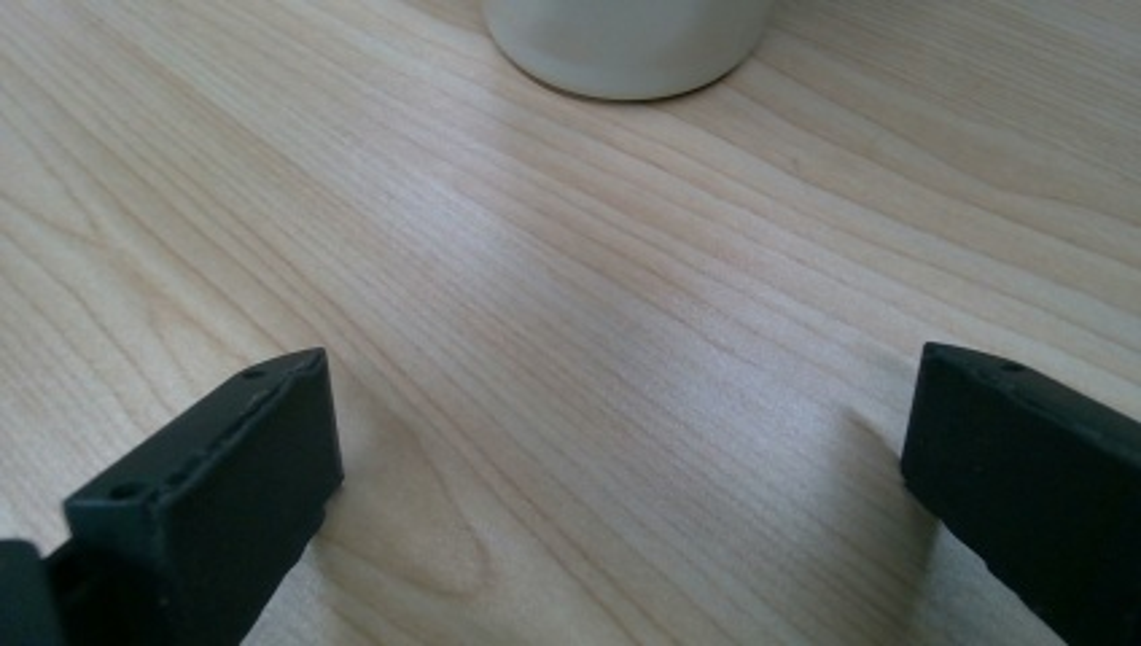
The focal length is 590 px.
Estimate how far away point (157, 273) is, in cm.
11.5
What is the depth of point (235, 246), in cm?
11.7
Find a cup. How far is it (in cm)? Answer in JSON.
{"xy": [622, 49], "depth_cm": 12.3}
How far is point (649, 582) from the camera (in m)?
0.090
